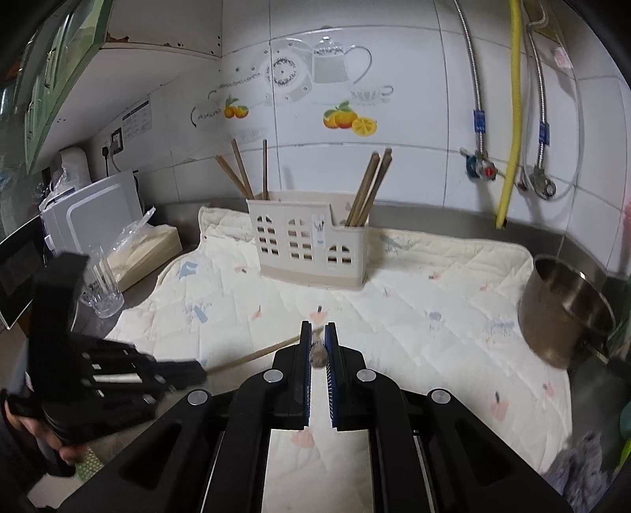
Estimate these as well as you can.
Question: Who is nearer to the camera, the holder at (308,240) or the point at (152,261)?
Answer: That's the holder at (308,240).

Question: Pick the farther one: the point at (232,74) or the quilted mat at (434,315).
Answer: The point at (232,74) is farther.

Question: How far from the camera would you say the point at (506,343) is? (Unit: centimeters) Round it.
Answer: Somewhere near 25 centimeters.

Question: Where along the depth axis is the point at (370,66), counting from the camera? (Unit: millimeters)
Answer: The depth is 312 millimeters.

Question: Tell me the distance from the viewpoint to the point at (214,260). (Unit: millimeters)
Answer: Its depth is about 490 millimeters.

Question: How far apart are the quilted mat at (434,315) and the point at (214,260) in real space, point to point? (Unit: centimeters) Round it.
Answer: Approximately 43 centimeters.

